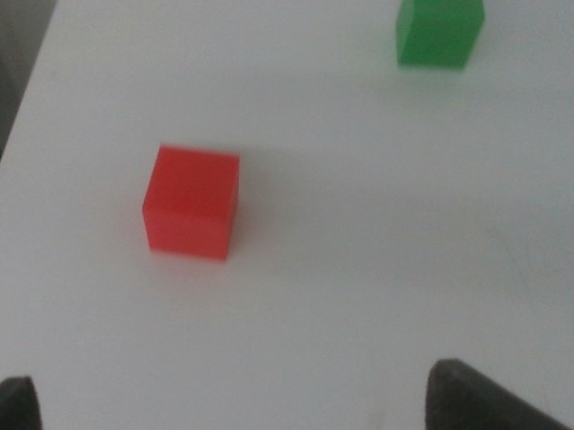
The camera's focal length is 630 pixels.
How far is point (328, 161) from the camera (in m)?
0.43
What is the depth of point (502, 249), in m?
0.39
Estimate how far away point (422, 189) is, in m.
0.42
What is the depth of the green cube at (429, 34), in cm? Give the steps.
Real size ≈ 5.8 cm
Endpoints: (395, 34), (479, 34)
Apparent size = 479 − 395 = 84 px
Distance = focal length × real size / apparent size = 630 × 5.8 / 84 = 43.5 cm
